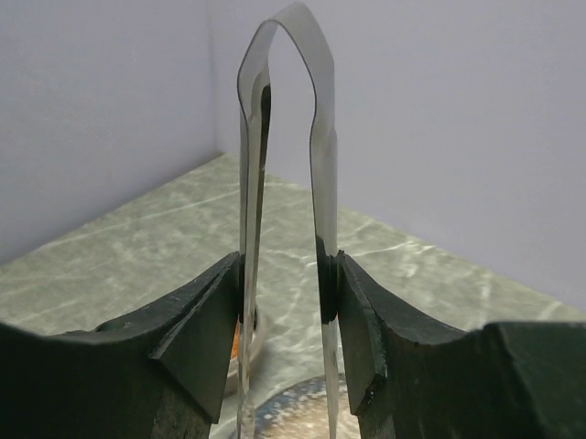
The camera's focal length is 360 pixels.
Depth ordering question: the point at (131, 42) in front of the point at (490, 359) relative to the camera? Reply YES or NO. NO
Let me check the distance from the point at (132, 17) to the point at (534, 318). around 696 mm
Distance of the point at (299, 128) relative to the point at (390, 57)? around 199 mm
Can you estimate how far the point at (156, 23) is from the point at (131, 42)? around 53 mm
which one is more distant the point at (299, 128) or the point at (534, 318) the point at (299, 128)
